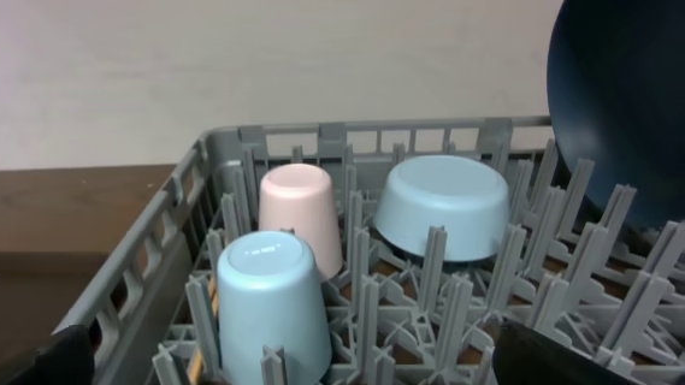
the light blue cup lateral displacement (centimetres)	1.5 left
